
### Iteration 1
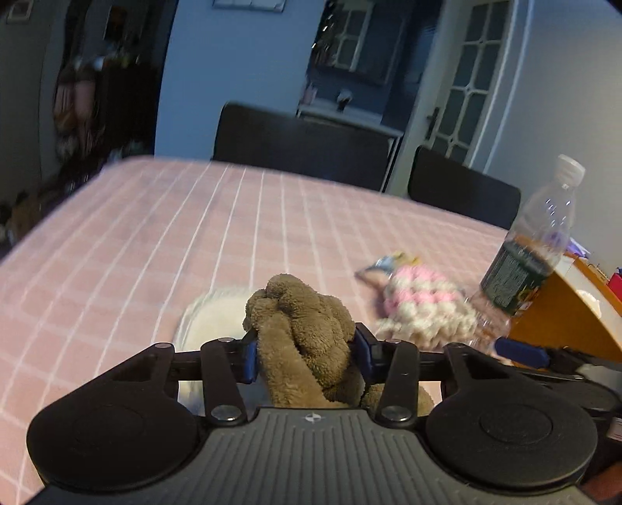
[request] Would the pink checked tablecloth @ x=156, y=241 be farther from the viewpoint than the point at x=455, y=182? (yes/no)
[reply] no
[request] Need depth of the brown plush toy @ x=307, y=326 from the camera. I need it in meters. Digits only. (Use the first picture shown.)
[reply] 0.126
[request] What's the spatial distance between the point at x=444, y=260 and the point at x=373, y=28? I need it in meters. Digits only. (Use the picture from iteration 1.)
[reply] 2.373

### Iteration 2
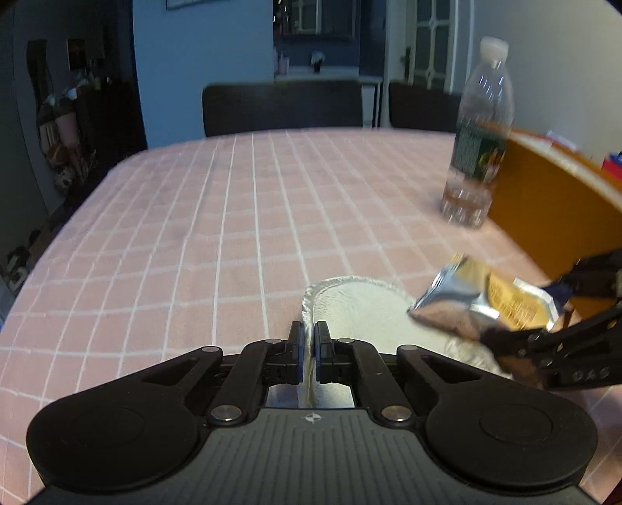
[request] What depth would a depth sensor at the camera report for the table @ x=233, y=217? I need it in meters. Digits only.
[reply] 0.332
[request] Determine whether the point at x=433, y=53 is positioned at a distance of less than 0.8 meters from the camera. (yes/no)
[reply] no
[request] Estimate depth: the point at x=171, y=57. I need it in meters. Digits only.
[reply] 1.366
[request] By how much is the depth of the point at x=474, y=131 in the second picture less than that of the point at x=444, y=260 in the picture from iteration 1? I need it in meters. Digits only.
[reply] 0.201
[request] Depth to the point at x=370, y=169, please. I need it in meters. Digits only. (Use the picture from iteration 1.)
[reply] 0.684
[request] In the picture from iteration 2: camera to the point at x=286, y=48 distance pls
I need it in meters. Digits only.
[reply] 1.932
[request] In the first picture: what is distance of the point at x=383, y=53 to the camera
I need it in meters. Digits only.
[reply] 1.957
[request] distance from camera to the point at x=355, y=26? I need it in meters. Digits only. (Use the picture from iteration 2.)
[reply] 1.865
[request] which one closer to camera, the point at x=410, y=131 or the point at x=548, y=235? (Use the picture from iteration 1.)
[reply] point at x=548, y=235
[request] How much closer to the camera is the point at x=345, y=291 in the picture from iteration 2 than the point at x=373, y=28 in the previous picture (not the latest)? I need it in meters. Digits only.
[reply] 1.616
